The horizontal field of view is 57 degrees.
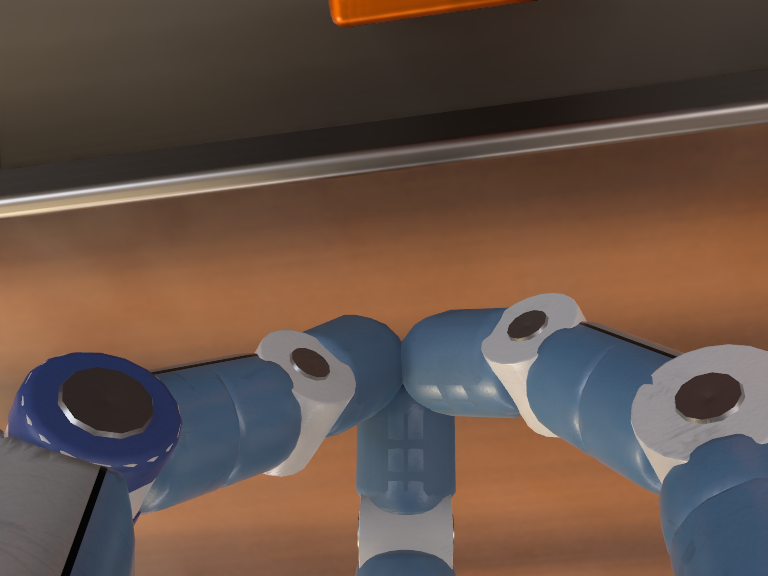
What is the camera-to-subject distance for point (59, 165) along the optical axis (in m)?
0.15

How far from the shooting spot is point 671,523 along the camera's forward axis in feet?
0.24

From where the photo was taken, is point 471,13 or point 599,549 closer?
point 471,13

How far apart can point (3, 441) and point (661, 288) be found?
0.504 ft

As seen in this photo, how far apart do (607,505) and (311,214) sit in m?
0.13

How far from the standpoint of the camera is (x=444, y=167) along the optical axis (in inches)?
6.52

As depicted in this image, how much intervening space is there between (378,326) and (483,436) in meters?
0.09

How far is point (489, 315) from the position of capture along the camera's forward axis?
0.11 metres

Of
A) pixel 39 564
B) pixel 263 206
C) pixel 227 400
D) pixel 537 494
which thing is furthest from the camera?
pixel 537 494

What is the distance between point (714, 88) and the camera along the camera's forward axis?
13.3 cm

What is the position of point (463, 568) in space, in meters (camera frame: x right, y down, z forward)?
(0.026, 0.090, 0.228)

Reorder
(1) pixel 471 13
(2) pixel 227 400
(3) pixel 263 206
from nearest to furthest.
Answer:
(2) pixel 227 400
(1) pixel 471 13
(3) pixel 263 206

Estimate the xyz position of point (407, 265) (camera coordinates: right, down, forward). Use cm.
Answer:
(0.6, -0.6, 17.8)

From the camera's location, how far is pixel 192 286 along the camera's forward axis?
18.1 centimetres

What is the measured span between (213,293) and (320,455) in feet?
0.20

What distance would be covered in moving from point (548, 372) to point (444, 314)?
1.18 inches

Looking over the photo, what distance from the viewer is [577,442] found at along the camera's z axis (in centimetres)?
9.5

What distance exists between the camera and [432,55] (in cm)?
14.1

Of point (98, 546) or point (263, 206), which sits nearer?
point (98, 546)

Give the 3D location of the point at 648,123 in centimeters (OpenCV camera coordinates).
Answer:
(4.7, -2.9, 12.5)

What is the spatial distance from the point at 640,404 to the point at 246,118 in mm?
100

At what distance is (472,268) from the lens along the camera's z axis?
0.583 feet

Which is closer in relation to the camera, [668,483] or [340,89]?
[668,483]
